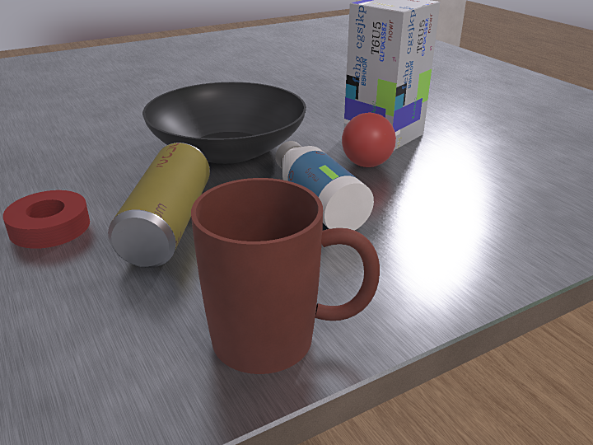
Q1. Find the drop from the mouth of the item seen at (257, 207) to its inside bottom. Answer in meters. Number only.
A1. 0.098

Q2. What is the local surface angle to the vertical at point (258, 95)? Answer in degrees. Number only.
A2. 31

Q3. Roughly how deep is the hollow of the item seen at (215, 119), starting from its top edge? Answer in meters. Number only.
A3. 0.046

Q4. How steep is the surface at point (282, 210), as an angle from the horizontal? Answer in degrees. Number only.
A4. 89

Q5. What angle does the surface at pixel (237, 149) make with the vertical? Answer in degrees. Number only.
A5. 35

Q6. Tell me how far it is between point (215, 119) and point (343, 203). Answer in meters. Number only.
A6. 0.272

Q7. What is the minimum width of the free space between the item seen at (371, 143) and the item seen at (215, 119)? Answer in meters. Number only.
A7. 0.045

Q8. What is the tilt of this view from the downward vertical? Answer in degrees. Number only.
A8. 59

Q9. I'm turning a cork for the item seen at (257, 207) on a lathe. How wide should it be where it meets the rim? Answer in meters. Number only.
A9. 0.072

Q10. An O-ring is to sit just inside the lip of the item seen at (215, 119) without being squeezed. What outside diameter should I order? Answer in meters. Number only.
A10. 0.171

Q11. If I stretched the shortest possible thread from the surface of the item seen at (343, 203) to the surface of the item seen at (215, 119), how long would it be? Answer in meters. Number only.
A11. 0.010

